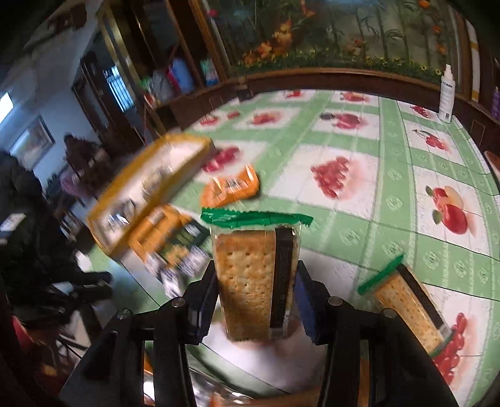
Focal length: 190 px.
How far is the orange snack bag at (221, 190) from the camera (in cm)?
27.9
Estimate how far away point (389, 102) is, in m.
0.377
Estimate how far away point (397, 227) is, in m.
0.174
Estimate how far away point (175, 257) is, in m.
0.218
